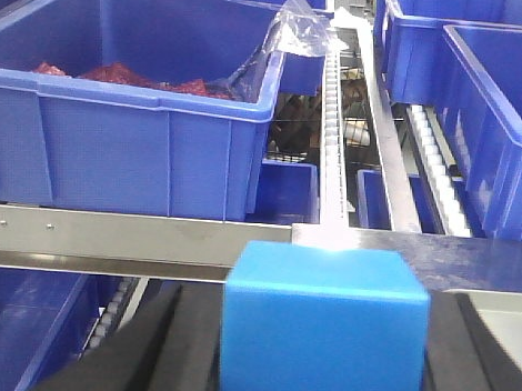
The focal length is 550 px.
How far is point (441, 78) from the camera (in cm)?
100.0
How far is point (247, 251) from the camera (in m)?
0.104
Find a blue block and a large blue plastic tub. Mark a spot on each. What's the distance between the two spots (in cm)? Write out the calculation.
Blue block: at (324, 328), depth ≈ 9.1 cm
Large blue plastic tub: at (417, 3), depth ≈ 131.5 cm
Difference in the image plane ≈ 57.0 cm
Depth difference = 131.5 - 9.1 = 122.4 cm
Straight-line distance = sqrt(difference in the image plane^2 + depth difference^2) = sqrt(57.0^2 + 122.4^2) = 135.0 cm
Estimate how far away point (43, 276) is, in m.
1.153
